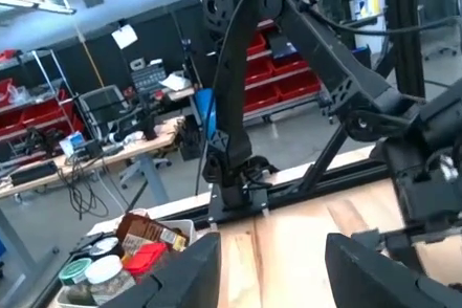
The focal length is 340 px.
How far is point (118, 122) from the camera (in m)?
2.141
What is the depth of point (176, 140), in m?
2.104
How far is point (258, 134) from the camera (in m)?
4.475
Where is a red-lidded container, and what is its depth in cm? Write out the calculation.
Location: (148, 260)
Edges: (129, 270), (167, 246)
Size in the image = √((167 − 129)² + (270 − 246)²) = 45 px
True size ≈ 6.4 cm
Distance = focal length × true size ÷ size in the image = 340 × 6.4 ÷ 45 = 48.4 cm
